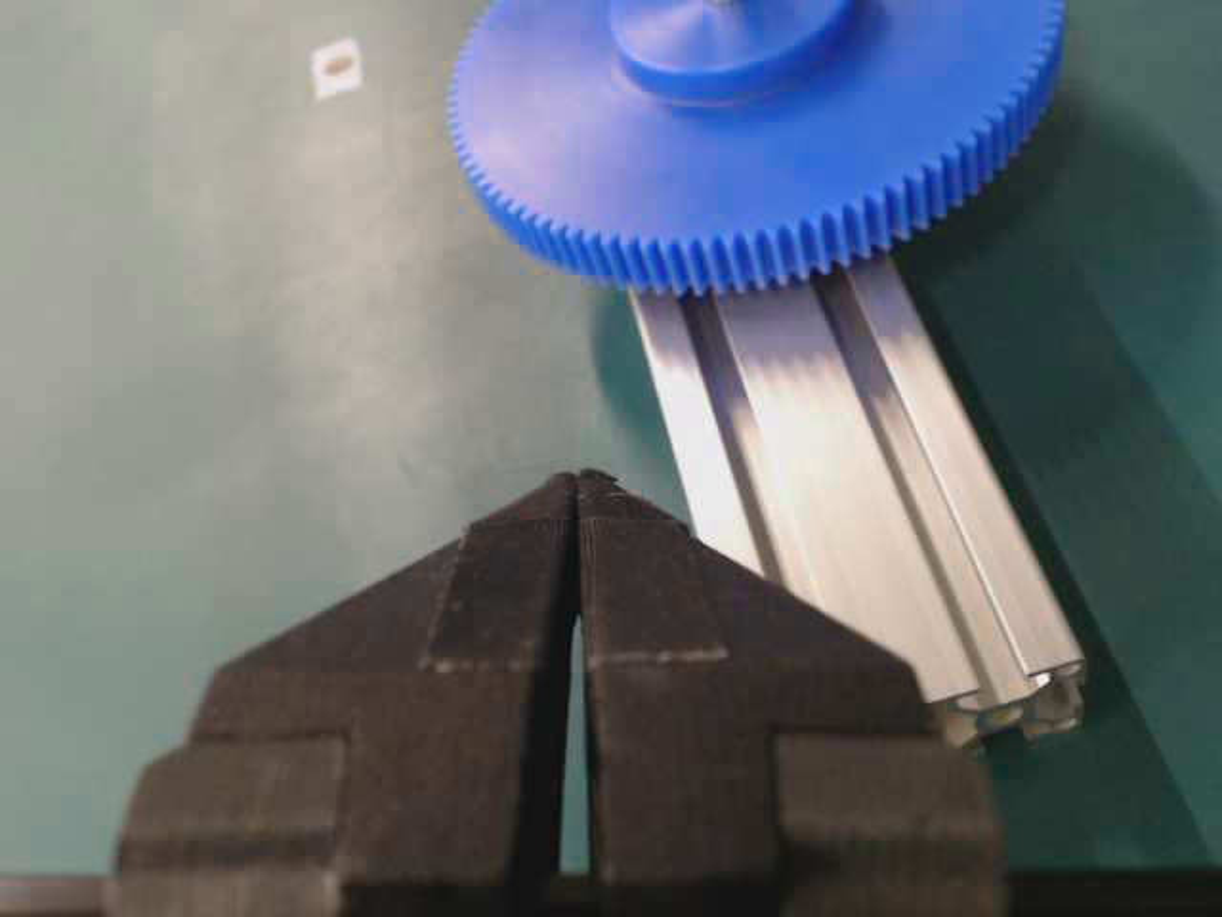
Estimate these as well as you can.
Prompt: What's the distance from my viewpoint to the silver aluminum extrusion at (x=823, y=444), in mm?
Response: around 258 millimetres

